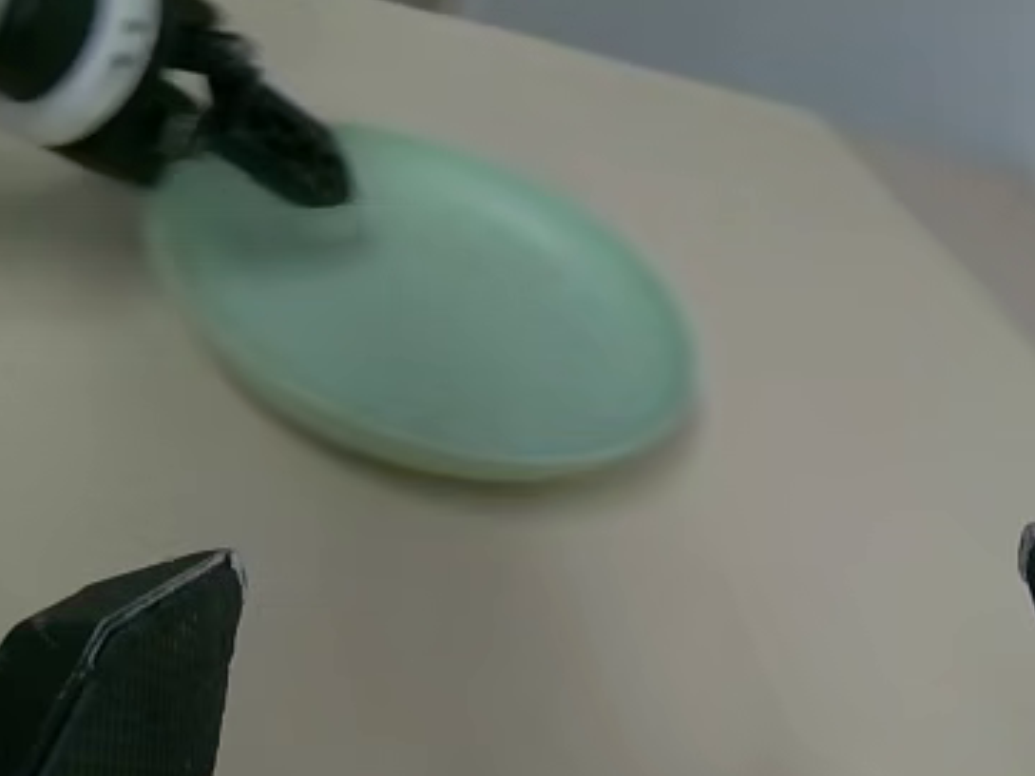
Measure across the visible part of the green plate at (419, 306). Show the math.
Actual size ≈ 19.8 cm
Edge pixels: (152, 199), (686, 413)
Size in pixels = √((686 - 152)² + (413 - 199)²) = 575 px
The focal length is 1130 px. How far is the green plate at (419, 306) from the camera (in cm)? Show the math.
Depth = focal length × actual size / size in pixels = 1130 × 19.8 / 575 = 38.9 cm
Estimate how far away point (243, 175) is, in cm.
40.9
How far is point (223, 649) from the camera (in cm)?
9.9
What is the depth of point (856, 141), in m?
0.757
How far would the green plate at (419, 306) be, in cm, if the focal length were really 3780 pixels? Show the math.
Depth = focal length × actual size / size in pixels = 3780 × 19.8 / 575 = 130.2 cm
